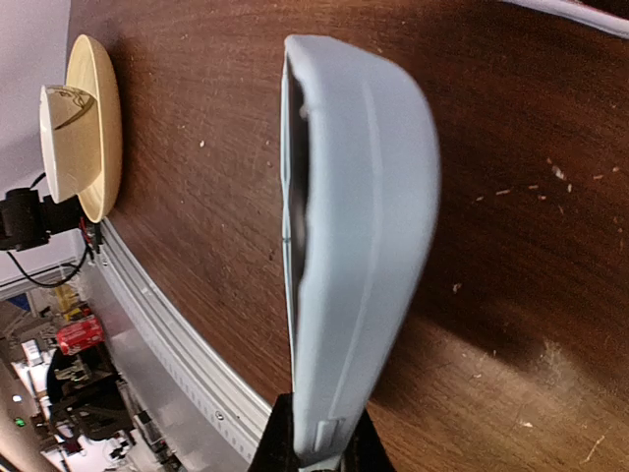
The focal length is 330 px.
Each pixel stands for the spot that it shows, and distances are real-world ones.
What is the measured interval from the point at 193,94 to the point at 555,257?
7.45 inches

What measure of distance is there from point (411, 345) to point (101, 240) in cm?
44.0

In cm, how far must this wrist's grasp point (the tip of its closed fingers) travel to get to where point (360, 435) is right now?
2.3

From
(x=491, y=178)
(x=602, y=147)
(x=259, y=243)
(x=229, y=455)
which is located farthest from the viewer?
(x=229, y=455)

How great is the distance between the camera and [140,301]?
0.335m

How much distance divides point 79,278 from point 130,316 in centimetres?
43.8

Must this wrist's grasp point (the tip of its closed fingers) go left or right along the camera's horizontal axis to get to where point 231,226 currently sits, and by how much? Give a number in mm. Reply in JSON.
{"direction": "left", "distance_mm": 49}

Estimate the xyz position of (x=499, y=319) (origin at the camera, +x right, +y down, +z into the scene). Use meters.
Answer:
(0.059, 0.028, 0.096)

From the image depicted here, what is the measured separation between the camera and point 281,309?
16.8 cm

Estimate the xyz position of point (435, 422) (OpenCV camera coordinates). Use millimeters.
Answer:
(51, 82, 123)

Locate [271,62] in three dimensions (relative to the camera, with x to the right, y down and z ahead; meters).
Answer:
(-0.020, -0.073, 0.129)

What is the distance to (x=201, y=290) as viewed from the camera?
8.70 inches

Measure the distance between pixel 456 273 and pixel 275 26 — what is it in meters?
0.121

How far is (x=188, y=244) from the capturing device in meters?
0.217

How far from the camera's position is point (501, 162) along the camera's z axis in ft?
0.279

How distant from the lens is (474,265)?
0.099 m

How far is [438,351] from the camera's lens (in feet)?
0.375

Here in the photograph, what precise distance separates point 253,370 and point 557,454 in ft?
0.601

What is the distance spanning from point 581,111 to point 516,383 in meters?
0.091

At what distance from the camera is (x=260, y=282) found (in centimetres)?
17.2

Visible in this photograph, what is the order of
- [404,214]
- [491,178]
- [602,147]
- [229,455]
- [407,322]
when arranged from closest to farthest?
1. [404,214]
2. [602,147]
3. [491,178]
4. [407,322]
5. [229,455]

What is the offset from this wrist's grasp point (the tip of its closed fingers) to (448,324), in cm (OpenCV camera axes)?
(4.4, -2.2, 1.7)

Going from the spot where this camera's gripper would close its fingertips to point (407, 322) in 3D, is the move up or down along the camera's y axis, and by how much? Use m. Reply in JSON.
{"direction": "up", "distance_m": 0.021}

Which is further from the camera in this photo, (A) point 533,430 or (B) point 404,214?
(A) point 533,430

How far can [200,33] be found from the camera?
15.4cm

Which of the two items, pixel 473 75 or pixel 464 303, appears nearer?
pixel 473 75

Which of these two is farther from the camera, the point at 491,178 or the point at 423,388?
the point at 423,388
